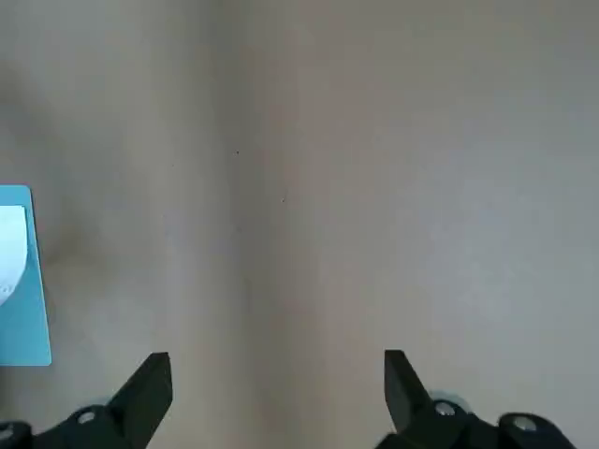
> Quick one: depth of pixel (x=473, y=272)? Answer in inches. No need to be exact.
22 inches.
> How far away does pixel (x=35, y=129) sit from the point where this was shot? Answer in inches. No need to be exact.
It's about 22 inches away.
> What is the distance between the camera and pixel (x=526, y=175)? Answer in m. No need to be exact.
Approximately 0.54 meters.
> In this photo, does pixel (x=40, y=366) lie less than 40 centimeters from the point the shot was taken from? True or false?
False.
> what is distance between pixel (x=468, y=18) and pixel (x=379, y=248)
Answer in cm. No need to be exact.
Straight line: 36 centimeters.
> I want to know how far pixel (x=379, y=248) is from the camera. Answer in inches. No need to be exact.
Its depth is about 22 inches.
